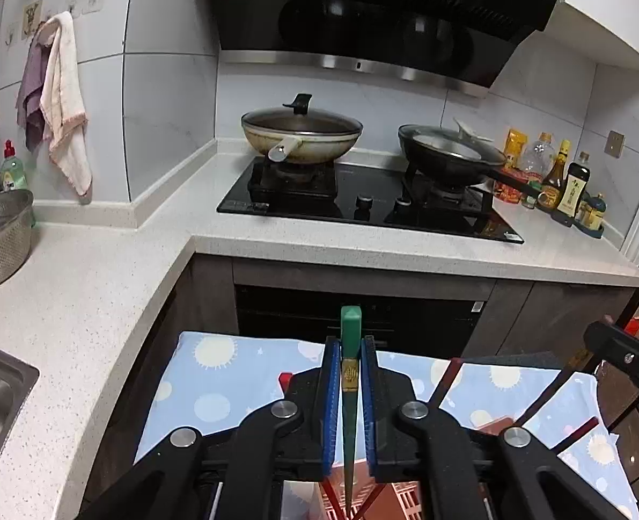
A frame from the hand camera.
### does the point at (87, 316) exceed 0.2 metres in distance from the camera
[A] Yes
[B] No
[A]

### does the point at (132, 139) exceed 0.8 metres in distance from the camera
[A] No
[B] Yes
[A]

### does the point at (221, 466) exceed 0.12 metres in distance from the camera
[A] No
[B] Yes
[A]

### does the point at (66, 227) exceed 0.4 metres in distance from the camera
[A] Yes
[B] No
[A]

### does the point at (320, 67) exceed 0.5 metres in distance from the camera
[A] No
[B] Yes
[B]

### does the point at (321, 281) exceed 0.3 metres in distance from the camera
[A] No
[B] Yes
[B]

